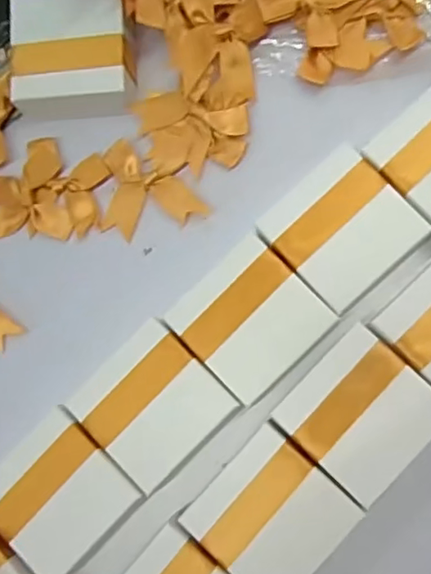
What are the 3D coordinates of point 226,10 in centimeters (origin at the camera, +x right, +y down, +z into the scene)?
(0.8, -16.7, 35.3)

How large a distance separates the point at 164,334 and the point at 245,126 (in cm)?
13.6

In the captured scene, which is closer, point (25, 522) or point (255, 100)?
point (25, 522)

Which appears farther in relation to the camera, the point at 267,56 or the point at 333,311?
the point at 267,56

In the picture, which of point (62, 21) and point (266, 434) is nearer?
point (266, 434)

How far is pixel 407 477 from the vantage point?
0.30 meters

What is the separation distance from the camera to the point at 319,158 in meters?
0.32

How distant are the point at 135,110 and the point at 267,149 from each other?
8.6 cm

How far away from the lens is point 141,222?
351mm

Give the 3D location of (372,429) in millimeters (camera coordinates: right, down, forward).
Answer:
(83, 75, 286)

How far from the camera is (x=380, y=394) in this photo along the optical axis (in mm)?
289

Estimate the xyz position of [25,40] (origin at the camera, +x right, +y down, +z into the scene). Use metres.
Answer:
(-0.113, -0.147, 0.357)

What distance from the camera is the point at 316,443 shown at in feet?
0.95

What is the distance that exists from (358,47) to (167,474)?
0.27 meters

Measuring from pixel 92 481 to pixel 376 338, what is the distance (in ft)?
0.56

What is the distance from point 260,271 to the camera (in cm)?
31.1

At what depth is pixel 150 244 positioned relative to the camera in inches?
13.72

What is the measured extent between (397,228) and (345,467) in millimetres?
131

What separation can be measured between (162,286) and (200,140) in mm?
93

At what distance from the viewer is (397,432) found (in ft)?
0.93

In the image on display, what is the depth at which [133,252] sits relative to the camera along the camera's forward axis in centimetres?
34.8
